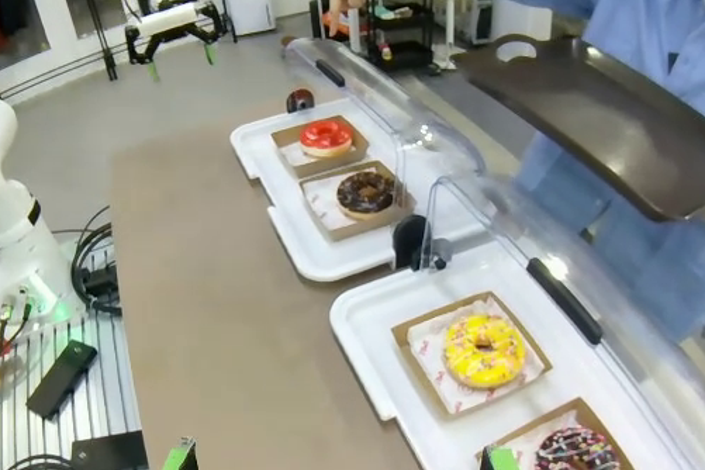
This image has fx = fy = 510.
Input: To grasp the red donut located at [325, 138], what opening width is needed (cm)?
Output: 8.9 centimetres.
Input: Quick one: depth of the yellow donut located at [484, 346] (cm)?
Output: 55.1 centimetres.
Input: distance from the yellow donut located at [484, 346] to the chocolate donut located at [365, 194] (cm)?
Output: 31.5 centimetres.
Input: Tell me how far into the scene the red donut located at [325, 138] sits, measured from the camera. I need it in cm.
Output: 85.7 centimetres.
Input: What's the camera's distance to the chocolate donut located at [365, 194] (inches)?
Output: 29.6 inches.
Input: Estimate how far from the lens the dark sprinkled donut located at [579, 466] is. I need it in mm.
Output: 440 millimetres.
